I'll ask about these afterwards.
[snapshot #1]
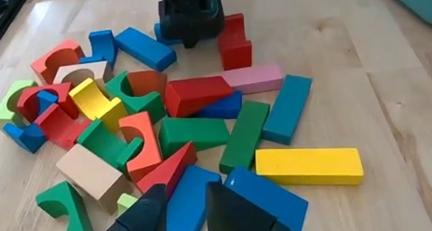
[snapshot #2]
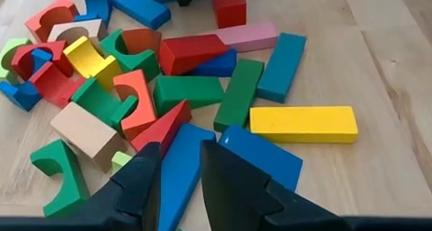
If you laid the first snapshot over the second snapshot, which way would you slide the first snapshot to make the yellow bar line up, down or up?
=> up
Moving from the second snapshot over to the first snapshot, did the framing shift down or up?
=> up
